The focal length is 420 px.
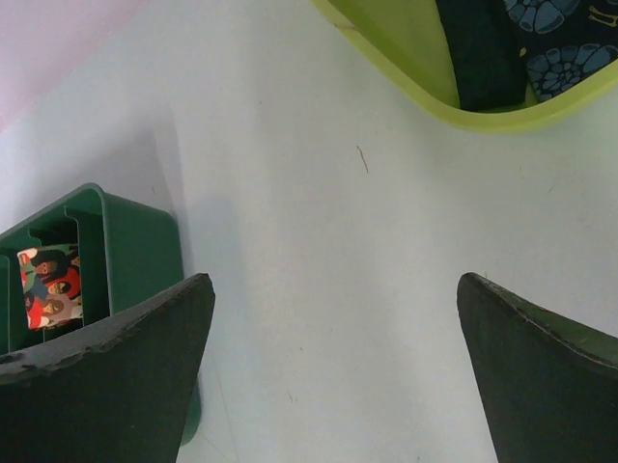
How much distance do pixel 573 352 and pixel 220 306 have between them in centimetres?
32.5

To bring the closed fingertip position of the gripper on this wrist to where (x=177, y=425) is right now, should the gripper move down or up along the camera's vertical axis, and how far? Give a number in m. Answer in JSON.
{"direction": "down", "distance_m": 0.037}

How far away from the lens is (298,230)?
344 millimetres

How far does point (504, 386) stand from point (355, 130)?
25.5 centimetres

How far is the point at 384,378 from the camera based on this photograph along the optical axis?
0.288m

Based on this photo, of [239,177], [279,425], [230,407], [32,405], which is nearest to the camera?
[32,405]

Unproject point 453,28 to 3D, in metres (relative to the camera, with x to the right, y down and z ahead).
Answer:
(0.102, -0.144, 0.287)

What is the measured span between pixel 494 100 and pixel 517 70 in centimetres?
2.2

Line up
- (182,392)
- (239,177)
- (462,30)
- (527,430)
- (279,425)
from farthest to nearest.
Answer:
(239,177)
(279,425)
(462,30)
(182,392)
(527,430)

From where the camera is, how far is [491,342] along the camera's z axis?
113 millimetres

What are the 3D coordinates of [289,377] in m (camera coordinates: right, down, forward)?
(-0.015, 0.115, 0.327)

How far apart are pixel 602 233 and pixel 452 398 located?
0.137 metres

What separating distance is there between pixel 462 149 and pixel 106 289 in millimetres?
328

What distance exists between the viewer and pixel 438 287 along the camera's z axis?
277 mm

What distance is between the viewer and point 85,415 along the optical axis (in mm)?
78

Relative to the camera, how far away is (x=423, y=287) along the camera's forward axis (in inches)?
11.13

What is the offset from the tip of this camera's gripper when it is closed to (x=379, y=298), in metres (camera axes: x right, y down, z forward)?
(0.042, 0.030, 0.149)

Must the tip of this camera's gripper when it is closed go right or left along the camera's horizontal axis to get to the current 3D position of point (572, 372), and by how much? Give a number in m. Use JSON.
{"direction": "right", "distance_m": 0.040}

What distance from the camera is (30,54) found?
55.2 centimetres

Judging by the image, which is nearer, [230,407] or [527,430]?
[527,430]

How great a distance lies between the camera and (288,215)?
35.2 cm

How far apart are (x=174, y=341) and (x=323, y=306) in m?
0.211

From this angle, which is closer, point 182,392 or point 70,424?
point 70,424

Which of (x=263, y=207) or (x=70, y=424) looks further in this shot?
(x=263, y=207)

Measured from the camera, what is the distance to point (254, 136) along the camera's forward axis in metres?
0.385

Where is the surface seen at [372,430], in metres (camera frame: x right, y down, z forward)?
(0.044, 0.139, 0.286)

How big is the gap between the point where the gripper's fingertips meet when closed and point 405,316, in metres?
0.155
